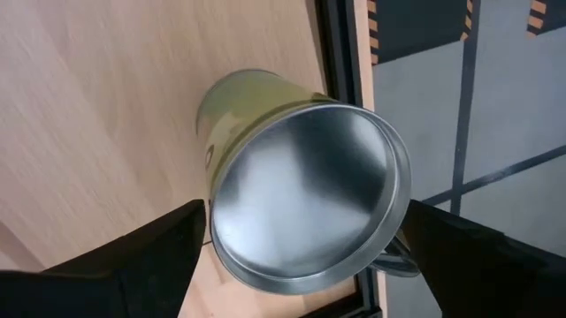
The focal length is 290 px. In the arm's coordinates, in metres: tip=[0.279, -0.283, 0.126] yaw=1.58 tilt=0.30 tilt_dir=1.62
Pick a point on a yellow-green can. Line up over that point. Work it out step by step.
Yellow-green can: at (301, 190)
Going straight down, the gripper lands at: (291, 187)
Gap right in the image ≈ 0.004 m
Gap up in the image ≈ -0.001 m
Image right, in the arm's axes = (cos(yaw), sin(yaw)) = (cos(1.58), sin(1.58)) = (-0.009, 1.000)
Image up, in the arm's axes = (-sin(yaw), cos(yaw)) = (-1.000, -0.009)
Move = gap right × image right + gap up × image up = 0.004 × (-0.009, 1.000) + (-0.001) × (-1.000, -0.009) = (0.001, 0.004) m
New position = tip + move = (0.279, -0.283) + (0.001, 0.004) = (0.280, -0.279) m
Length of the move = √(0.001² + 0.004²) = 0.004 m
Lined up already (within 0.02 m)? 0.004 < 0.02, so yes
